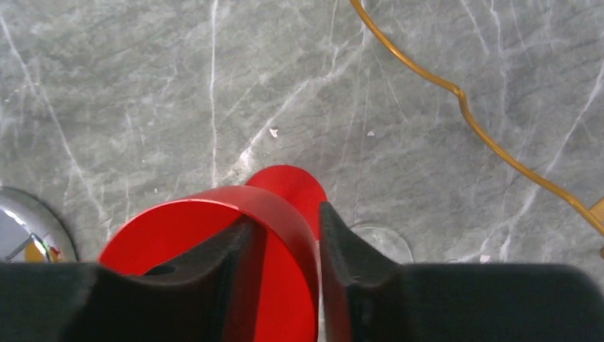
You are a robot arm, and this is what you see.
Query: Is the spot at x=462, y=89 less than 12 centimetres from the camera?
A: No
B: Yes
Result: A
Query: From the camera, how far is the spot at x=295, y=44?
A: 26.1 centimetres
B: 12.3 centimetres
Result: A
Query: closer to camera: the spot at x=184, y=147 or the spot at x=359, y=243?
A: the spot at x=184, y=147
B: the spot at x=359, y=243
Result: B
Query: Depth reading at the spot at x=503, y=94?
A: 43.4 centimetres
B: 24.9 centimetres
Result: B
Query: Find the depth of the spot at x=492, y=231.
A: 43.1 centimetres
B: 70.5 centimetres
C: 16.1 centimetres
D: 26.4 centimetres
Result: D
